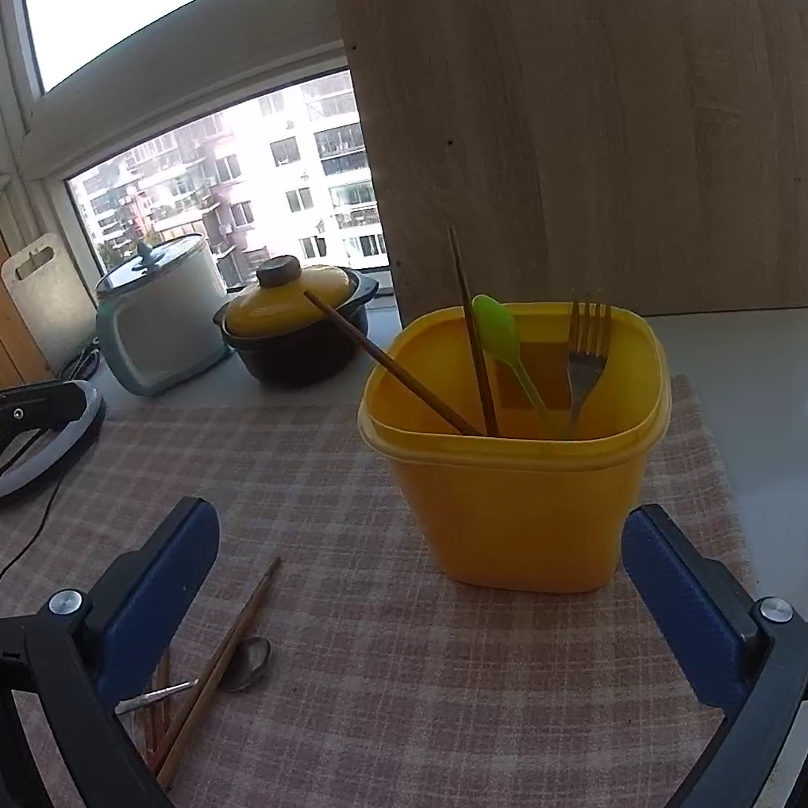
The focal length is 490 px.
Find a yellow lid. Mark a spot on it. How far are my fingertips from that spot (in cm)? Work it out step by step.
Where the fingertips would meet: at (420, 493), depth ≈ 12.9 cm
Yellow lid: at (273, 306), depth ≈ 48.5 cm
Forward = object depth - fingertip depth = 48.5 - 12.9 = 35.6 cm
Right of the fingertips ≈ -14.7 cm
Down from the fingertips ≈ -9.0 cm
Straight-line distance = √(forward² + right² + down²) = √(35.6² + (-14.7)² + (-9.0)²) = 39.6 cm
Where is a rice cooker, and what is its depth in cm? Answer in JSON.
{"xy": [158, 332], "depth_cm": 53.7}
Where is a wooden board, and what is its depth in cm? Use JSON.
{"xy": [625, 120], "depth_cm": 40.6}
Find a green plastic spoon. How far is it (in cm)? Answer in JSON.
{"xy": [498, 332], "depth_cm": 27.5}
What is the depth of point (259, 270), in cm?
49.9
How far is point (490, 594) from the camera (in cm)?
27.6
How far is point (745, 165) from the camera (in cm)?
39.2
